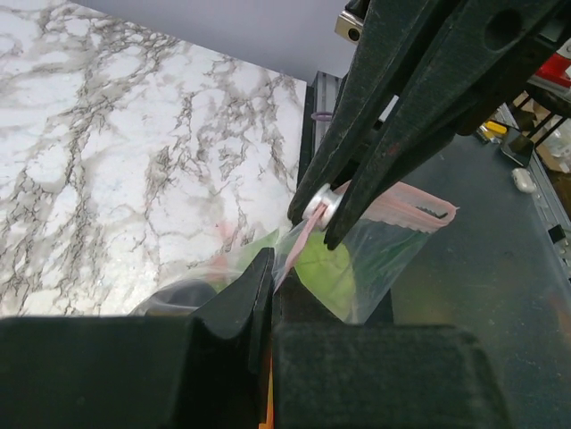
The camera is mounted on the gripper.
Depth check: which is nearer the camera, point (458, 231) or point (31, 374)? Point (31, 374)
What's the range from the camera to point (256, 172), in centimetres? About 55.2 cm
depth of point (491, 74)
Give it in centimetres. About 11.6 cm
What's the range from the camera to point (190, 129), in centimetres? About 56.2 cm
